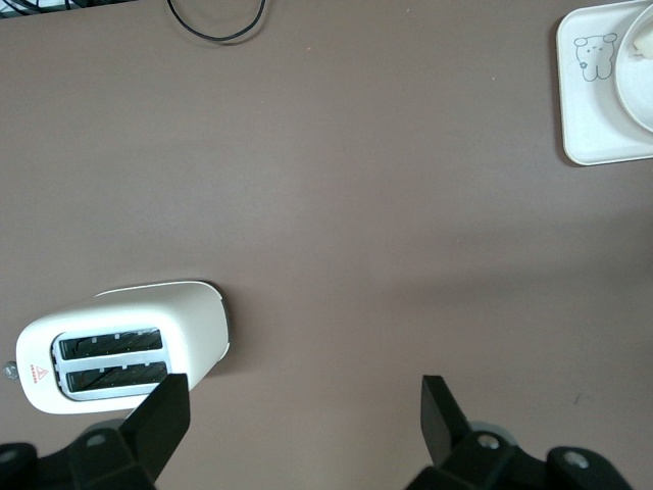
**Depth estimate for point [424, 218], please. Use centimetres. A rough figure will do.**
60

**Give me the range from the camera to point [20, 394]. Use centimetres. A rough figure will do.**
64

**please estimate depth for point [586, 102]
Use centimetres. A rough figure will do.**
57

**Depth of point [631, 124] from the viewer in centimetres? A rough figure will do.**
57

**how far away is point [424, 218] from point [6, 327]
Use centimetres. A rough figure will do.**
69

